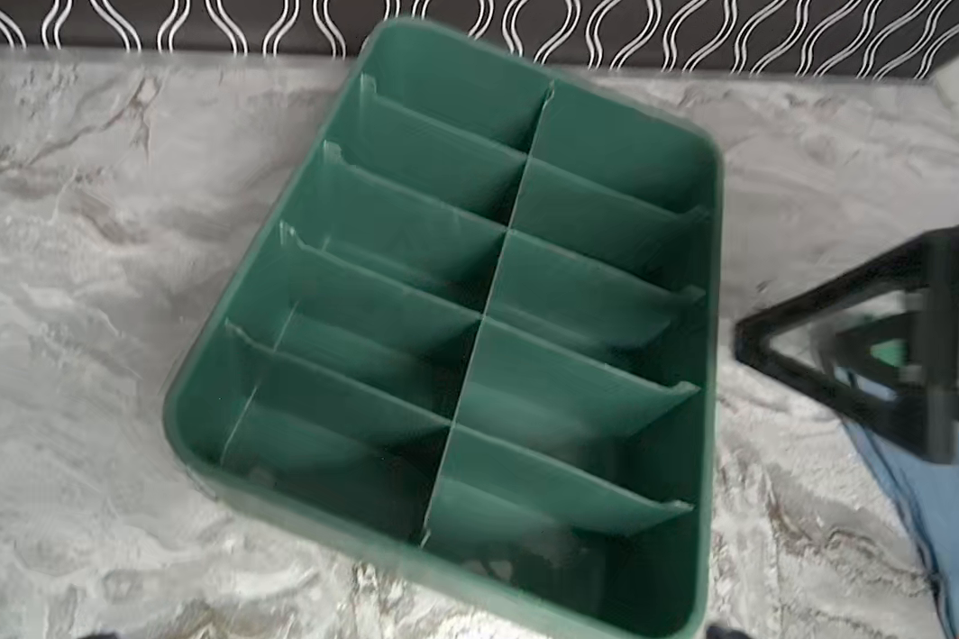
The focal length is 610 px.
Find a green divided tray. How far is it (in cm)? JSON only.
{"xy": [452, 342], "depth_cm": 33.4}
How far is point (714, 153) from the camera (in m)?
0.37
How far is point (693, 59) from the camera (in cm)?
60.1
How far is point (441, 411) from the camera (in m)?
0.34
